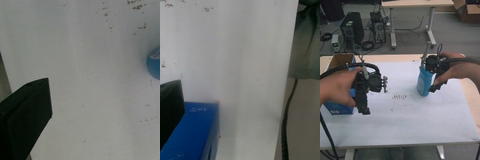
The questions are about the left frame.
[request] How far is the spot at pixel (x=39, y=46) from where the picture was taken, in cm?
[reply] about 29.0 centimetres
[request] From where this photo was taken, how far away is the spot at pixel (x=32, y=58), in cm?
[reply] about 29.4 centimetres
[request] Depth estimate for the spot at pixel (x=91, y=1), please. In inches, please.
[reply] about 10.6 inches
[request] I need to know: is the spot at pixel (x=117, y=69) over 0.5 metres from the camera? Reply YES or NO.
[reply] NO
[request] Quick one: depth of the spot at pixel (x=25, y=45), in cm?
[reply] about 29.2 centimetres
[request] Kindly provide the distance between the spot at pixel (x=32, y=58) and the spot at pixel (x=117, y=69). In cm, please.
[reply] about 14.2 centimetres
